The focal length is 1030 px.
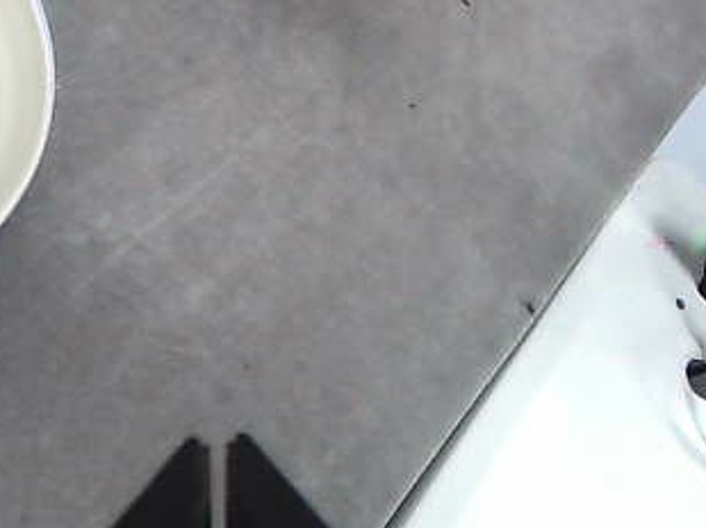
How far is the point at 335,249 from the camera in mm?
433

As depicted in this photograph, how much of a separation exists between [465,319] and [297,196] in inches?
3.66

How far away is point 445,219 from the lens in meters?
0.475

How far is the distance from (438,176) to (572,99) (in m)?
0.113

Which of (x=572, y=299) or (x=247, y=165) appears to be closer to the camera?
(x=247, y=165)

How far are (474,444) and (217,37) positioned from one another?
0.661 ft

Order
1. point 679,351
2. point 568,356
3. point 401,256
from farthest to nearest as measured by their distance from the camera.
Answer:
point 679,351 → point 568,356 → point 401,256

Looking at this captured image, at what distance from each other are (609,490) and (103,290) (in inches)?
9.47

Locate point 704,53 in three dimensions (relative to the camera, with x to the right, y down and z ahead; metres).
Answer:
(0.203, -0.124, 0.633)

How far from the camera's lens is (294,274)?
0.418 m

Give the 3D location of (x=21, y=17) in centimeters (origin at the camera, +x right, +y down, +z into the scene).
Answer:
(-10.8, -8.1, 32.5)

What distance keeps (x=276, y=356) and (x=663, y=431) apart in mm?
202

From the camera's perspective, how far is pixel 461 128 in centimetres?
50.0

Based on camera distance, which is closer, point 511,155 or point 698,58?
point 511,155

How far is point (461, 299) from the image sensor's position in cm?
46.3

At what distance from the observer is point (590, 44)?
57.8 cm

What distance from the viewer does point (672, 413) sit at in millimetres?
510

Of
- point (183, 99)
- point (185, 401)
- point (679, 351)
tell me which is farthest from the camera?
point (679, 351)

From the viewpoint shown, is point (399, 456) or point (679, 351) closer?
point (399, 456)

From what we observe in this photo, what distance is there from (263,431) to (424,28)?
22.7 cm

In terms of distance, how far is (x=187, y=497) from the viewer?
0.104m

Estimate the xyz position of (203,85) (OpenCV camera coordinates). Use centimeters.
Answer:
(-6.1, -7.4, 42.2)

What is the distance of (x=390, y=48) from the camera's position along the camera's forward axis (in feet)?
1.613
